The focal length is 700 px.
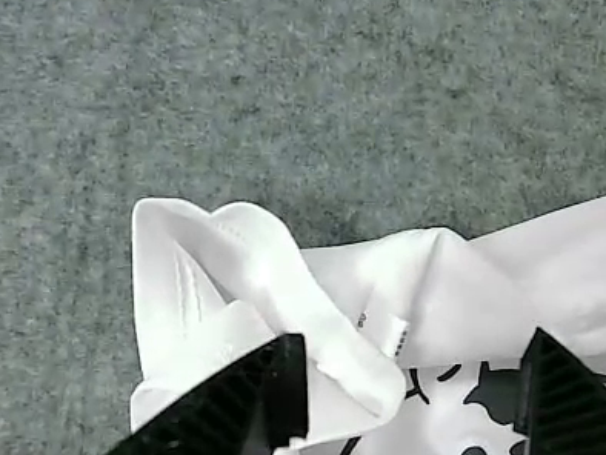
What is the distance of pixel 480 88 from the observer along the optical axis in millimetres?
252

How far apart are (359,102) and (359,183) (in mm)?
31

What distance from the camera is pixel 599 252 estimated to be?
0.213 metres

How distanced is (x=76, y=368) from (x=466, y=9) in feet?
0.617

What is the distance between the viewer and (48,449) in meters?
0.227

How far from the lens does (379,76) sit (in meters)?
0.255

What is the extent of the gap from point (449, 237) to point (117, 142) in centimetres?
12.5

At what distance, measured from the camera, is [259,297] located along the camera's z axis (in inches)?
7.53

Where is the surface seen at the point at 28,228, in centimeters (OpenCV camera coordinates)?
(-9.5, 0.0, 24.7)

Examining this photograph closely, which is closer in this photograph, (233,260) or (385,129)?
(233,260)

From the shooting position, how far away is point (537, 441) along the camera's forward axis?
9.9 centimetres

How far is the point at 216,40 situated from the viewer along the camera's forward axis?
261 mm

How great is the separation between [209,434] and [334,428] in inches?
3.08

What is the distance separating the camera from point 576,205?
236 mm

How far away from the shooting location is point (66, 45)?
0.263 meters

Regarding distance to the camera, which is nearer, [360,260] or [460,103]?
[360,260]

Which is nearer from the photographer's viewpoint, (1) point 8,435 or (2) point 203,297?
(2) point 203,297

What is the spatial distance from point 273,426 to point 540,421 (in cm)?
4.5

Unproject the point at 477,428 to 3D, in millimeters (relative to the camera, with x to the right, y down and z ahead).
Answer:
(52, 59, 204)

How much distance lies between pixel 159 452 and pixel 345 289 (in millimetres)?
115

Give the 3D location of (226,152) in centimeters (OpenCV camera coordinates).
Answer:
(-2.7, -2.6, 25.0)
